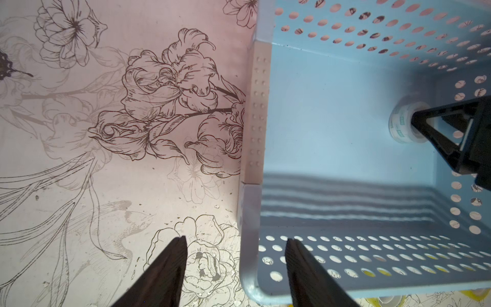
how far left-right is the light blue storage box at [332, 119] relative to the hand
right: 11.0 cm
How far past the fingertips, in the pointing direction, is the light blue storage box at [332, 119]?
about 13.1 cm
